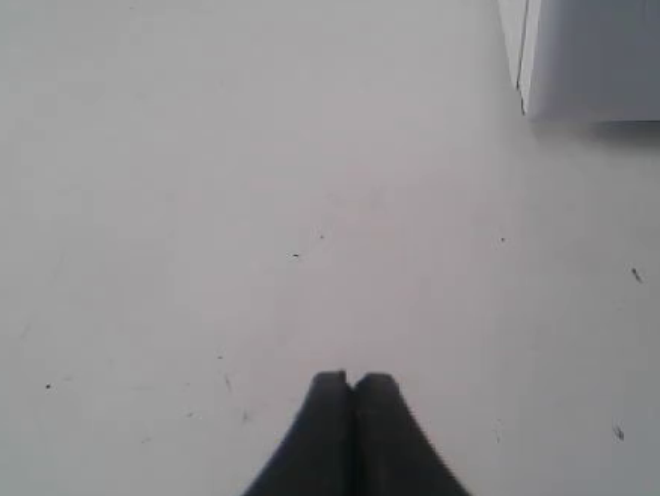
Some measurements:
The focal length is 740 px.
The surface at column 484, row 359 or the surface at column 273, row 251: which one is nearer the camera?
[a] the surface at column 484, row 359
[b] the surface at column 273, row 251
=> a
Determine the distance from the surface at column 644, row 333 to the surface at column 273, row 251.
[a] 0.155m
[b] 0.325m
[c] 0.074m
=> a
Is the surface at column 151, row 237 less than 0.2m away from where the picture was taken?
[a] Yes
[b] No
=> b
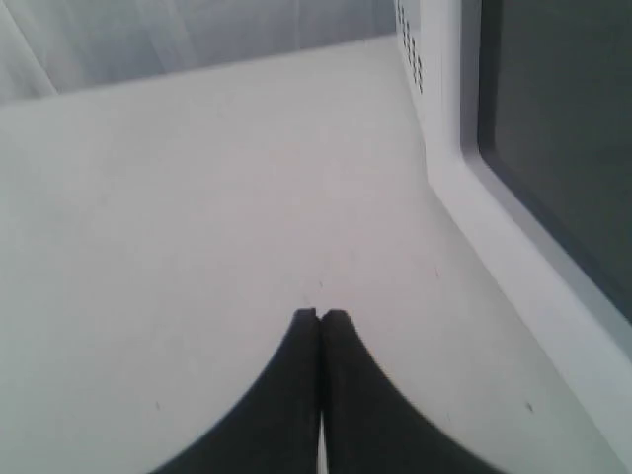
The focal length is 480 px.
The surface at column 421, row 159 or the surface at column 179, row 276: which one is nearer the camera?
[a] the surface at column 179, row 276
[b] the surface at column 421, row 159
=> a
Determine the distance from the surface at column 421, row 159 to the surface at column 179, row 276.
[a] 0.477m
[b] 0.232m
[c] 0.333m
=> b
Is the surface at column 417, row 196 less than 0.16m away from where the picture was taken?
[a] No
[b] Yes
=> a
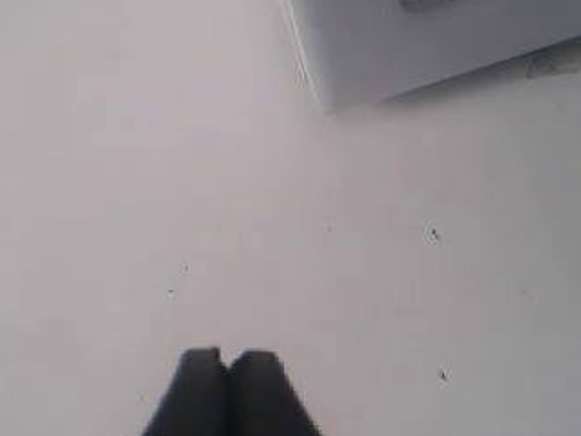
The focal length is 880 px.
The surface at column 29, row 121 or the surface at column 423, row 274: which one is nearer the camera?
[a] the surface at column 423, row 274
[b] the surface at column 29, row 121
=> a
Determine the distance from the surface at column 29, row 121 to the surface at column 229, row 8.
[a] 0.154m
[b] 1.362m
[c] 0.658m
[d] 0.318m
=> a
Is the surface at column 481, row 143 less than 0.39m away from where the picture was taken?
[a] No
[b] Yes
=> a
